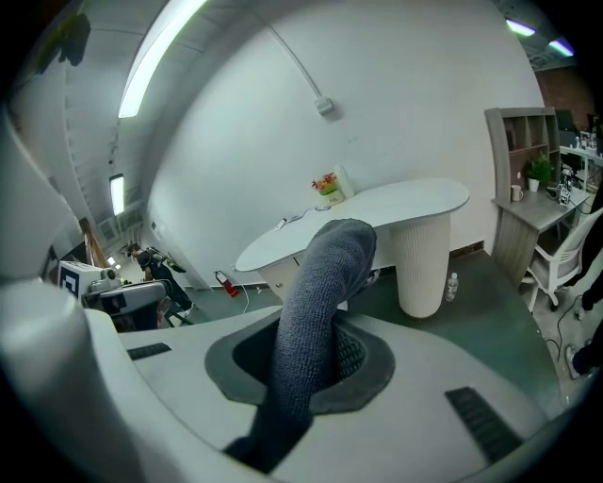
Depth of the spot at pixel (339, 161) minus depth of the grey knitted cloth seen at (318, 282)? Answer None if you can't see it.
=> 736 mm
